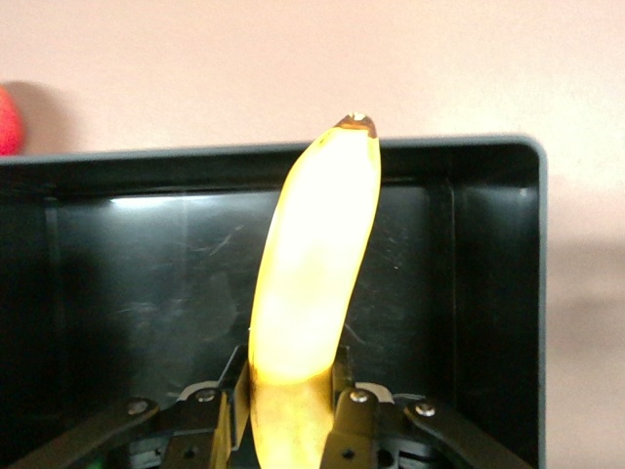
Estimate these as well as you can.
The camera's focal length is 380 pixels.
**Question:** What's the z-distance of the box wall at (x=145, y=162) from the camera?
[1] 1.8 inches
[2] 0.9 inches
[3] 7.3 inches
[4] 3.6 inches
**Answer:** 3

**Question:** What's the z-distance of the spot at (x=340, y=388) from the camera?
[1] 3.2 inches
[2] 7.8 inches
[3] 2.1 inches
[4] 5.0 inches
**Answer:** 4

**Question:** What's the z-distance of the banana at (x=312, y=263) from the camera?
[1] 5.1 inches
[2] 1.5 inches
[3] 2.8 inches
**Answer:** 1

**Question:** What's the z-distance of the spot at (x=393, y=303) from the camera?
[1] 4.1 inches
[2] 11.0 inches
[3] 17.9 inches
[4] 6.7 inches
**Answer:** 2

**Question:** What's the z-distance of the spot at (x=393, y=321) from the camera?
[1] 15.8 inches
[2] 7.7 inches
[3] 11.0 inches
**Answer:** 3

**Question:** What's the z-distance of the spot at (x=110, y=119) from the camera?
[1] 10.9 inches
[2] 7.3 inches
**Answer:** 1

